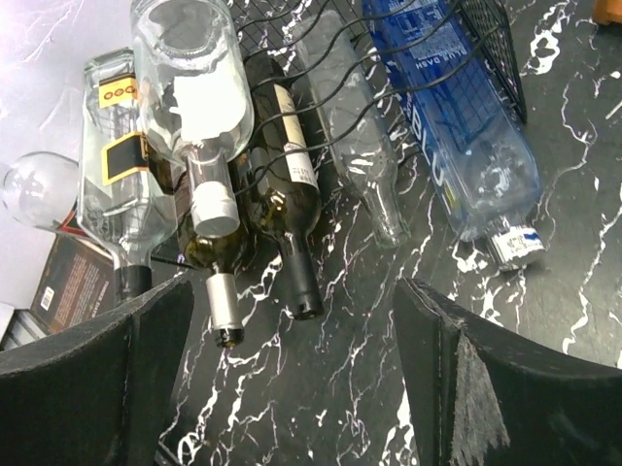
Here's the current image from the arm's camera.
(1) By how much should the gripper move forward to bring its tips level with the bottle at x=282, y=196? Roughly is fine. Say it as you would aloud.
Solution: Twenty centimetres
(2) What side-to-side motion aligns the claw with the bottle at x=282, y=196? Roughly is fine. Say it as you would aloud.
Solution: Left: two centimetres
